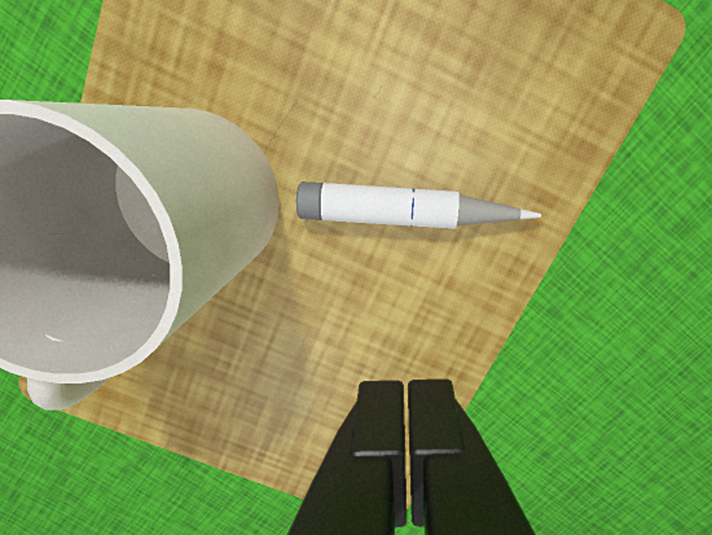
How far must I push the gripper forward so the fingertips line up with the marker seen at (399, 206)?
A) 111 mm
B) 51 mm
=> A
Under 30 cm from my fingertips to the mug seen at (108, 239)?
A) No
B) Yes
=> B
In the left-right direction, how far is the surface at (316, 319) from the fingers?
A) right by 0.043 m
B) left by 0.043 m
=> B
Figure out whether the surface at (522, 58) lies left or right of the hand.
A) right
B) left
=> A
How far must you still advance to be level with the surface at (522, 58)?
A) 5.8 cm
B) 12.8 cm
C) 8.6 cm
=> B
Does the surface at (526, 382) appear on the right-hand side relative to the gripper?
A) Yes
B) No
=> A
